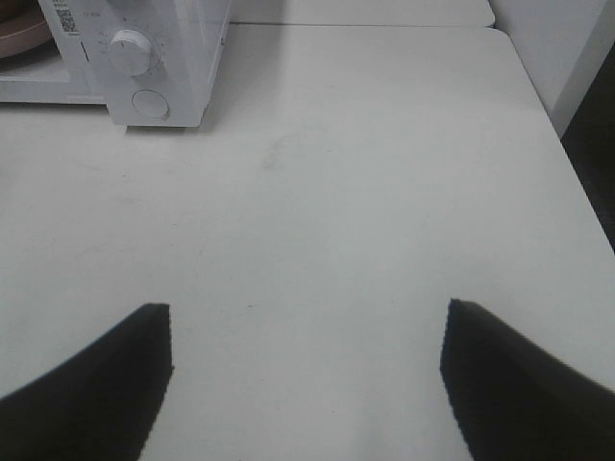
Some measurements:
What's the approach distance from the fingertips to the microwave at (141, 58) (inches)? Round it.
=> 14
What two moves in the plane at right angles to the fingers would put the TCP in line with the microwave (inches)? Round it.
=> 6 to the left, 2 up
